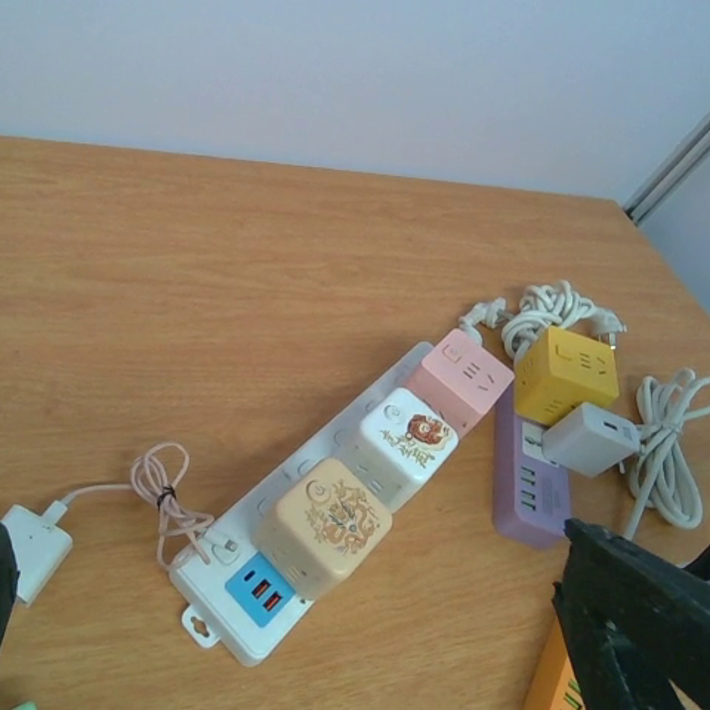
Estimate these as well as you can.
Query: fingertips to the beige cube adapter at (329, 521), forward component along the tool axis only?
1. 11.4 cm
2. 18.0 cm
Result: 2.
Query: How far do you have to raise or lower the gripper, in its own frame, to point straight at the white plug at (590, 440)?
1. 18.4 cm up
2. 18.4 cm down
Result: 2.
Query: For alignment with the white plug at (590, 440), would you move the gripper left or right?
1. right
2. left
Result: 1.
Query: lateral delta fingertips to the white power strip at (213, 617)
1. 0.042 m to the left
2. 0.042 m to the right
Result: 1.
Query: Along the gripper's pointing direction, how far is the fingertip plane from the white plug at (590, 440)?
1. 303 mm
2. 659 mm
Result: 1.
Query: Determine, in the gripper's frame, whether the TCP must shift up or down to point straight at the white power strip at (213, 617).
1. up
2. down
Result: 2.
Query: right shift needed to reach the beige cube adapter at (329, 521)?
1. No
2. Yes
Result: 2.
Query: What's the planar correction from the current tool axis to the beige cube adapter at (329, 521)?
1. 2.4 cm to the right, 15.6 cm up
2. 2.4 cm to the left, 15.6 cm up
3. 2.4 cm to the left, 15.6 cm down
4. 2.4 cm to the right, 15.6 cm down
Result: 4.
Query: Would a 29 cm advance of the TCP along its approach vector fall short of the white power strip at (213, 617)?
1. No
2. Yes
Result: 1.
